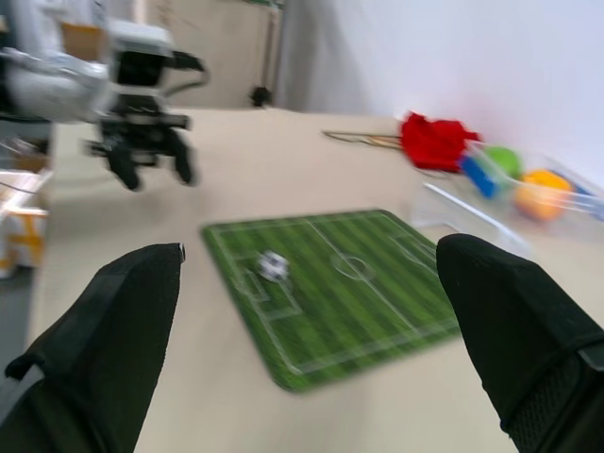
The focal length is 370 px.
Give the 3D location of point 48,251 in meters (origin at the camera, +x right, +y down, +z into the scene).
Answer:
(-0.201, 0.021, 0.302)

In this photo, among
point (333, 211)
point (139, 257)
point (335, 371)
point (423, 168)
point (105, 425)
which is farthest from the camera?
point (423, 168)

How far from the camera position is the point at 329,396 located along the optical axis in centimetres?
22.1

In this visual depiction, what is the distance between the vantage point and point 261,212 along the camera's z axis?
0.416 meters

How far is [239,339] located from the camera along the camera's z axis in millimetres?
250

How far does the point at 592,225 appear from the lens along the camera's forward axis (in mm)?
500

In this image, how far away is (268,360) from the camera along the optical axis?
0.778ft

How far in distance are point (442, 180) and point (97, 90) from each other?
0.519 metres

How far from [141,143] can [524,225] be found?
19.56 inches

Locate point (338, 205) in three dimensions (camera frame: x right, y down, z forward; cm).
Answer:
(5.3, -2.5, 46.8)

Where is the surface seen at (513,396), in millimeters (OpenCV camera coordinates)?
(41, 33, 70)

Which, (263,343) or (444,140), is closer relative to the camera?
(263,343)

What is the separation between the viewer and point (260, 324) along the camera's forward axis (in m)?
0.264

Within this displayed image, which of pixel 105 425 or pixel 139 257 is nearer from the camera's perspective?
pixel 105 425

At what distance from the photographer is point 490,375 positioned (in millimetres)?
78

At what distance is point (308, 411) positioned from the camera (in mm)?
210

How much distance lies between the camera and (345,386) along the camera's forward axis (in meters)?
0.229

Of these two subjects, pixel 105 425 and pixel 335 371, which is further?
pixel 335 371

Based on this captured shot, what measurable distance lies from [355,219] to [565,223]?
0.307 metres

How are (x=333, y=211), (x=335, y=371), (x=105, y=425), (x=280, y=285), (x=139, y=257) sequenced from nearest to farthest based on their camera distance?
(x=105, y=425) → (x=139, y=257) → (x=335, y=371) → (x=280, y=285) → (x=333, y=211)

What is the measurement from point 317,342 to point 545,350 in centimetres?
20.6

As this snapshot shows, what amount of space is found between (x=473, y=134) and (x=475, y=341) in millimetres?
769

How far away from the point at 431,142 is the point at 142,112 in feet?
1.909
